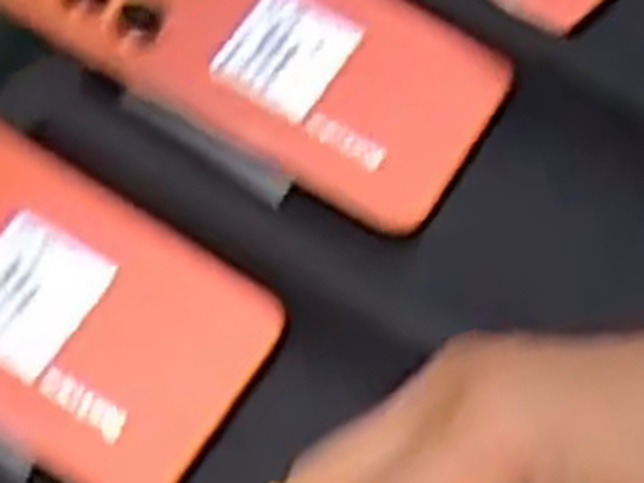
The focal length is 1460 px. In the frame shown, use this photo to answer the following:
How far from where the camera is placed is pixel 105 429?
41.8 centimetres

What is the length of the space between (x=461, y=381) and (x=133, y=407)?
0.395ft

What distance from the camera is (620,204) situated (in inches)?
18.22

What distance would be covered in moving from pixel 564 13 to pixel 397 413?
222mm

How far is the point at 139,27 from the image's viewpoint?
1.586 ft

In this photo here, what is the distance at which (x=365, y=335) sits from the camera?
443 millimetres

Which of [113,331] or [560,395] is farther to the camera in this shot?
[113,331]

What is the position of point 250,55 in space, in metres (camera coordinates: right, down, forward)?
(-0.024, -0.062, 0.488)

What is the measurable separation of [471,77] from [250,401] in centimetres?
14.4

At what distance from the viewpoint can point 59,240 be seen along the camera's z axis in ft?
1.44

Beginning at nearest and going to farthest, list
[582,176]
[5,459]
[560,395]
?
[560,395] < [5,459] < [582,176]

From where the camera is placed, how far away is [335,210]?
0.48 m

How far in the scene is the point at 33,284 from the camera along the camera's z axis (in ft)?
1.41

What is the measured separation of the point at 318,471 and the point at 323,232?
0.13m

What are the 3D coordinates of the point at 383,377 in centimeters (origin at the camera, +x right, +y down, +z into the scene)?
(1.8, 4.1, 43.5)

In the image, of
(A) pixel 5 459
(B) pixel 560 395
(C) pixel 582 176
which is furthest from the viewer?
(C) pixel 582 176

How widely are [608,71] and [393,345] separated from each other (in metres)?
0.14

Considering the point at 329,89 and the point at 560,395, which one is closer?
the point at 560,395

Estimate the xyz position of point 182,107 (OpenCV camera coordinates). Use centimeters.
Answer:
(-4.6, -4.4, 48.3)

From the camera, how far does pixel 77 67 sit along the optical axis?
1.577 feet

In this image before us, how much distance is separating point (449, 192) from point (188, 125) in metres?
0.09

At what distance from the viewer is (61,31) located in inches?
19.07
